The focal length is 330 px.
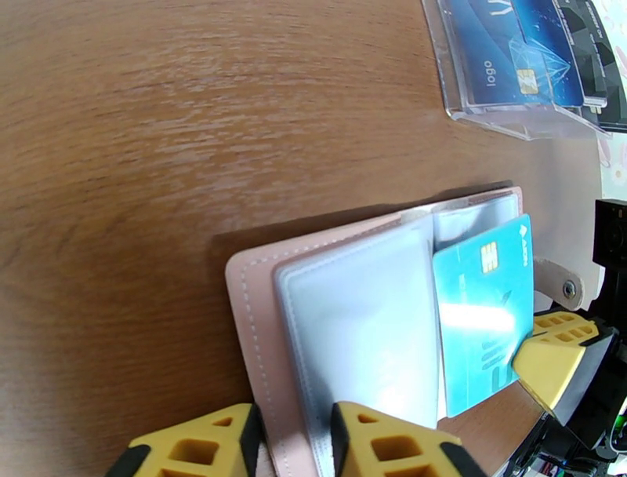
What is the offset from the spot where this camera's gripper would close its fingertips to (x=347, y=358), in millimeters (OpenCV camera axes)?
(12, -16, 2)

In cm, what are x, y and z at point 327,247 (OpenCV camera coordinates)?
(0.8, 0.0, 9.0)

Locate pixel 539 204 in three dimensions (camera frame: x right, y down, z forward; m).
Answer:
(0.154, -0.027, 0.165)

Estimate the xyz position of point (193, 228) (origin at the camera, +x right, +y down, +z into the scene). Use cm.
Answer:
(-2.5, -0.4, 7.6)

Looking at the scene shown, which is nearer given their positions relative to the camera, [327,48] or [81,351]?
[81,351]

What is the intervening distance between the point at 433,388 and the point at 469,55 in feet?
0.452

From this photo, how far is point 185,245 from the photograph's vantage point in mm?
76

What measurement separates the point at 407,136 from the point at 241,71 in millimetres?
60

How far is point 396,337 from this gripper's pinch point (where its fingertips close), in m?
0.036

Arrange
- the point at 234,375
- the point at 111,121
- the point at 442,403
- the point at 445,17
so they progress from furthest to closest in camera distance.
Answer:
1. the point at 442,403
2. the point at 445,17
3. the point at 234,375
4. the point at 111,121

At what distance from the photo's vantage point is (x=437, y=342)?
115 millimetres

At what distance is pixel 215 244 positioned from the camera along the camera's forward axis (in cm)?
7.9

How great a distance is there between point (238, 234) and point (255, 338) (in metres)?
0.027

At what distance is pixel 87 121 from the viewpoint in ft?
0.199

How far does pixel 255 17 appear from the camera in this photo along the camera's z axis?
0.247 ft

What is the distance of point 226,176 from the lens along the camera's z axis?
0.079 metres

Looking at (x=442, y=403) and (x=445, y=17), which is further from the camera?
(x=442, y=403)

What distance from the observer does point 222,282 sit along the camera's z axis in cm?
8.1

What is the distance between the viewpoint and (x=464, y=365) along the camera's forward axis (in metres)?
0.121

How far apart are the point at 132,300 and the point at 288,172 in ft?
0.169

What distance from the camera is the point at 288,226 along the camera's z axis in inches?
3.45

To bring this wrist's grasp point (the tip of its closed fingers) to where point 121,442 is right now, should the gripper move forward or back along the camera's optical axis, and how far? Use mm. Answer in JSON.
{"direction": "back", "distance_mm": 20}

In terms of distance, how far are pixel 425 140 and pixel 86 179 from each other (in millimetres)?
108

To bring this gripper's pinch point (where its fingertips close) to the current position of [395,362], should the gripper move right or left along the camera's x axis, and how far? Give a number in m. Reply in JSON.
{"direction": "right", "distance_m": 0.030}

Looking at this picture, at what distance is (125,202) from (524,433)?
389mm

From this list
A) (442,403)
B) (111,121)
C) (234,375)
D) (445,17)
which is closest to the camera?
(111,121)

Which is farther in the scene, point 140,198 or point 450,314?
point 450,314
